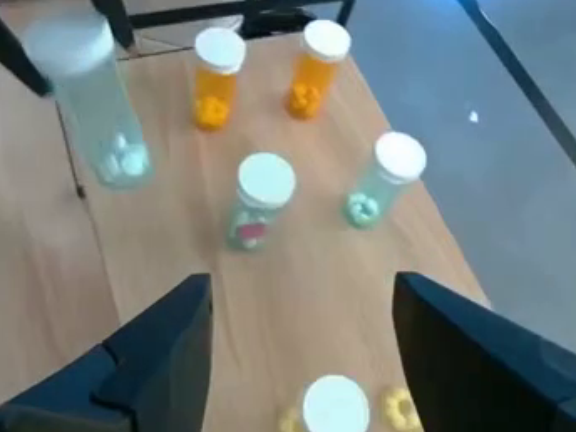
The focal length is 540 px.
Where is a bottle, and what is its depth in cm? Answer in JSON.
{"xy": [69, 42], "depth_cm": 16.5}
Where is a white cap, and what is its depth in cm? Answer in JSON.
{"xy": [218, 42], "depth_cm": 28.4}
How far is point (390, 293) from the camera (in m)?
0.30
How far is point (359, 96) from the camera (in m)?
0.36
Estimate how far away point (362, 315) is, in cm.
29.1
